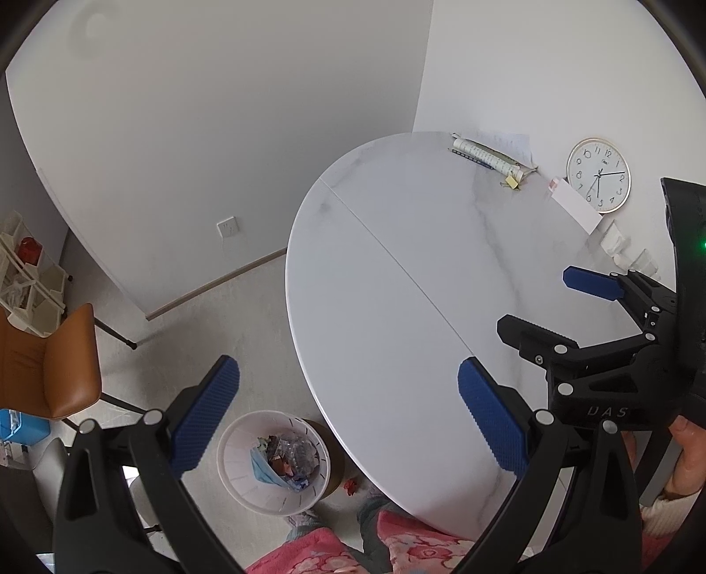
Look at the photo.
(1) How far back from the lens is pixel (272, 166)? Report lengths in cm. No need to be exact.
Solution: It's roughly 102 cm from the lens.
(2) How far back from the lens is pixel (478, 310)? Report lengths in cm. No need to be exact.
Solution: It's roughly 44 cm from the lens.
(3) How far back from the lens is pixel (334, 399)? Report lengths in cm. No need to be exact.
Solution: It's roughly 35 cm from the lens.
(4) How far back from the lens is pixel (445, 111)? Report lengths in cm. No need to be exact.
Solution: It's roughly 101 cm from the lens.
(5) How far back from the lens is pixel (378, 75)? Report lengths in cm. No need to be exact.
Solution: It's roughly 90 cm from the lens.
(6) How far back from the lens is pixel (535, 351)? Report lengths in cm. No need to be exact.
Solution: It's roughly 11 cm from the lens.
